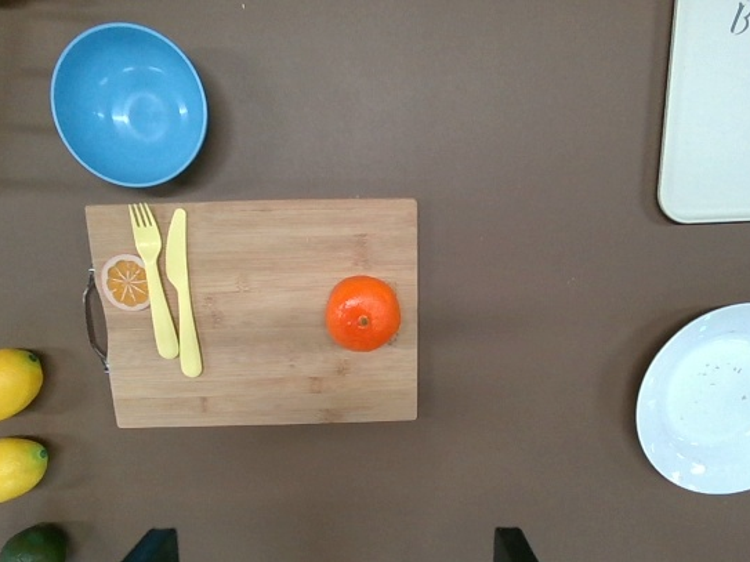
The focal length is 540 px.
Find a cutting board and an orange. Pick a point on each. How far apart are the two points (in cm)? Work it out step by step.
Cutting board: pixel (252, 312), depth ≈ 55.4 cm
Orange: pixel (363, 312), depth ≈ 50.0 cm
Difference in the image plane ≈ 11.6 cm
Depth difference = 55.4 - 50.0 = 5.4 cm
Straight-line distance = sqrt(difference in the image plane^2 + depth difference^2) = sqrt(11.6^2 + 5.4^2) = 12.8 cm
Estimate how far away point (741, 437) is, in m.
0.623
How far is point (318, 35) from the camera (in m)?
0.504
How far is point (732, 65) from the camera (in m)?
0.521
